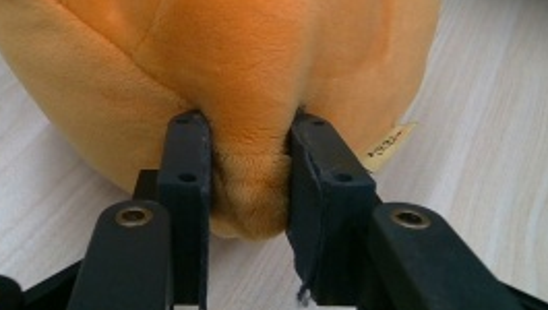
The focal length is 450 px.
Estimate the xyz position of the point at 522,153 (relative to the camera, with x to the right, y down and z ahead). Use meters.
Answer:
(0.109, -0.001, 0.217)

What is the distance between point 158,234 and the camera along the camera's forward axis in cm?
6.3

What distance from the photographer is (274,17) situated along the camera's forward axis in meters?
0.087

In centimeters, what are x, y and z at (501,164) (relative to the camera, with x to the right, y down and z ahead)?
(9.7, 0.3, 21.0)

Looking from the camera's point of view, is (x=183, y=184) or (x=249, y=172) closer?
(x=183, y=184)

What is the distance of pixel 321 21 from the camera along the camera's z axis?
0.309 feet

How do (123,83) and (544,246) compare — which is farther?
(544,246)

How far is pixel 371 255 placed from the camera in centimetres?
7.3

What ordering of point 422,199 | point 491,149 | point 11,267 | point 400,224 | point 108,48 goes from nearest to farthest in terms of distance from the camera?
point 400,224
point 108,48
point 11,267
point 422,199
point 491,149

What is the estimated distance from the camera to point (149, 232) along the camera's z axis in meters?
0.063

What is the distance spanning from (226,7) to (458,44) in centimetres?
20.2

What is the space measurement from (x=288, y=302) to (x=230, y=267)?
0.071ft

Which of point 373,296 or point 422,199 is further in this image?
point 422,199

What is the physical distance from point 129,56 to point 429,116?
0.160 meters

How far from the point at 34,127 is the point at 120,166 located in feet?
0.247

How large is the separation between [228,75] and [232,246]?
0.082 metres

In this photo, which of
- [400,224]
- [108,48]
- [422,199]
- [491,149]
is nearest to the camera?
[400,224]

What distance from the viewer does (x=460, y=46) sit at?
252mm

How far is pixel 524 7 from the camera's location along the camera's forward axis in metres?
0.292

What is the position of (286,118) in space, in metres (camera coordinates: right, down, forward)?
(0.002, -0.008, 0.095)

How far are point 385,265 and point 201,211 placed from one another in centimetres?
2.9

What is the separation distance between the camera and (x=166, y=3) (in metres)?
0.087

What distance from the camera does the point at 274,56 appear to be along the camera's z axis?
8.9cm
